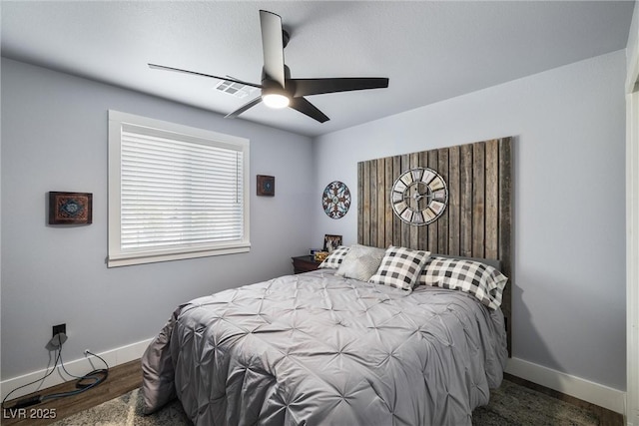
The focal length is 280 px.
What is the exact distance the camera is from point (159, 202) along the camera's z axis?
2.84 m

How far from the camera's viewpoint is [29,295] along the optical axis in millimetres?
2168

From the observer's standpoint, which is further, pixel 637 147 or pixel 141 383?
pixel 141 383

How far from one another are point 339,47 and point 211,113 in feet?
6.04

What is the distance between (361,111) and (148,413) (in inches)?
128

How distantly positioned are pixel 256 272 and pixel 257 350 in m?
2.31

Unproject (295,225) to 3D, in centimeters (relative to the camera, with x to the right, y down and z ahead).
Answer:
(-35, 19, 405)

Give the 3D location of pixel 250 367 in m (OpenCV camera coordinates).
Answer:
(-0.32, 0.72, 1.30)

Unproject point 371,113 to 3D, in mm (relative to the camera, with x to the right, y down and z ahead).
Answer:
(608, -1157, 3240)

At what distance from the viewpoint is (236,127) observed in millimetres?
3404

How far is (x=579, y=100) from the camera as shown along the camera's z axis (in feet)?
6.99

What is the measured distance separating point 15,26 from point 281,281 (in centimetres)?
247

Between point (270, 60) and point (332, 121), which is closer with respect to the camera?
point (270, 60)

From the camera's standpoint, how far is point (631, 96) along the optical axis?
171 centimetres

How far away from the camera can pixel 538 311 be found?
7.56 ft

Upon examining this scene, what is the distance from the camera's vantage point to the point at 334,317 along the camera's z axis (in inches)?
67.5

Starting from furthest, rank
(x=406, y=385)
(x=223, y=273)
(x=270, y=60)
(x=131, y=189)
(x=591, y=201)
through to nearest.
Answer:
(x=223, y=273) → (x=131, y=189) → (x=591, y=201) → (x=270, y=60) → (x=406, y=385)

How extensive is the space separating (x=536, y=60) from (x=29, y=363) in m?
4.54

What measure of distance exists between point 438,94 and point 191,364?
303cm

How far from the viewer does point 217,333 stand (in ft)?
5.15

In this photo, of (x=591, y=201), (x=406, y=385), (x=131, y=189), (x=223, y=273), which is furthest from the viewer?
(x=223, y=273)

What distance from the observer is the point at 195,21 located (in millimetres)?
1689

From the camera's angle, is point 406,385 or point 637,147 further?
point 637,147
